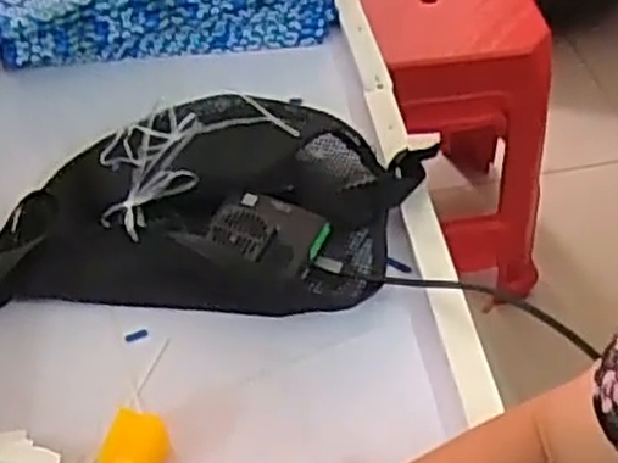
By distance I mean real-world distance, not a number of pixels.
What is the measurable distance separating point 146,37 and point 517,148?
27.06 inches

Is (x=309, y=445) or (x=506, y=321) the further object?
(x=506, y=321)

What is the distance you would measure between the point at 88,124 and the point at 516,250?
2.677 ft

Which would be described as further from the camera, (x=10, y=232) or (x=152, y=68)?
(x=152, y=68)

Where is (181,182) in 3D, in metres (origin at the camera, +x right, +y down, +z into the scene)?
(-0.090, -0.034, 0.613)

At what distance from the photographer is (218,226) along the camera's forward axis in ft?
1.964

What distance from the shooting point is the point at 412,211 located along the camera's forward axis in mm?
647

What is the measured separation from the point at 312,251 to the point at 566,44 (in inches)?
51.25

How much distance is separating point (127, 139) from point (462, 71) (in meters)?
0.613

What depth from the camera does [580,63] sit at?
1763mm

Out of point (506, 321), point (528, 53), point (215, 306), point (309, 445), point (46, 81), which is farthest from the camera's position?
point (506, 321)

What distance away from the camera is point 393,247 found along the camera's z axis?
0.643 metres

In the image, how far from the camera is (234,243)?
1.945ft

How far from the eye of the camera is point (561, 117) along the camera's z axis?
5.608 ft

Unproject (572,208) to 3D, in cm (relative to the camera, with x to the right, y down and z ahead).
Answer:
(47.2, -4.0, 162.0)

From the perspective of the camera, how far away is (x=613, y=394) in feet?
1.120

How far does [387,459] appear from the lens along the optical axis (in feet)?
1.758

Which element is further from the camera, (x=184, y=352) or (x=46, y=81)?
(x=46, y=81)

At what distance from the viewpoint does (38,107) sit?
77.3 centimetres

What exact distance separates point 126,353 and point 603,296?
1072 mm

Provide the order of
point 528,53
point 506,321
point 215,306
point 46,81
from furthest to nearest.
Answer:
point 506,321 > point 528,53 > point 46,81 > point 215,306

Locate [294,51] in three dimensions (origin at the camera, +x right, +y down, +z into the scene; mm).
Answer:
(-14, -159, 790)

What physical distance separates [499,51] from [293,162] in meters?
0.604
